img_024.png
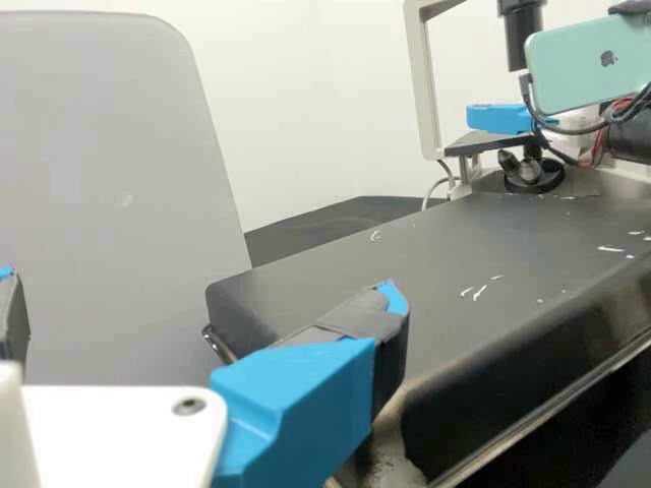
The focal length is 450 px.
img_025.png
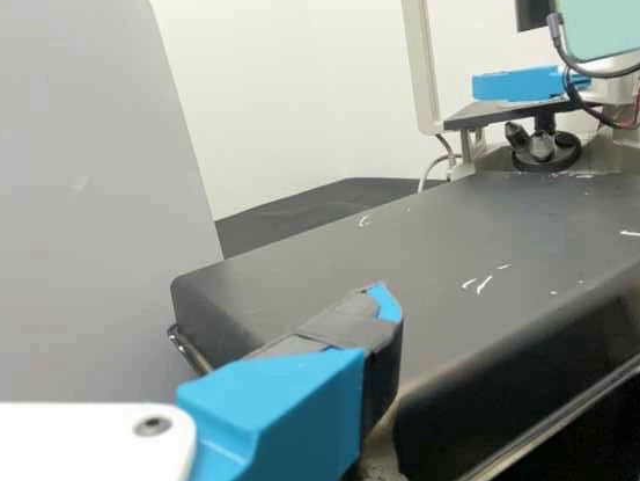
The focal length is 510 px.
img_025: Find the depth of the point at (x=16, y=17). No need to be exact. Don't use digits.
Thirty-nine centimetres
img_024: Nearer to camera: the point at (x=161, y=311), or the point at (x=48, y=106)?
The point at (x=48, y=106)
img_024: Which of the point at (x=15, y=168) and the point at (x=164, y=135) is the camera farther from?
The point at (x=164, y=135)
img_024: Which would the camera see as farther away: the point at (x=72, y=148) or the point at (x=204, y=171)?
The point at (x=204, y=171)
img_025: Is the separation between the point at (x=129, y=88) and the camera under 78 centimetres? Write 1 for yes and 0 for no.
1
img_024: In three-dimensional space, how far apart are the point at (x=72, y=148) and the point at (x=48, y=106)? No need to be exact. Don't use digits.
Four centimetres
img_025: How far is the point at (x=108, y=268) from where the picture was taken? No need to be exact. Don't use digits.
Forty-four centimetres
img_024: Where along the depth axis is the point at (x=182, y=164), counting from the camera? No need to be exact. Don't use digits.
Forty-six centimetres
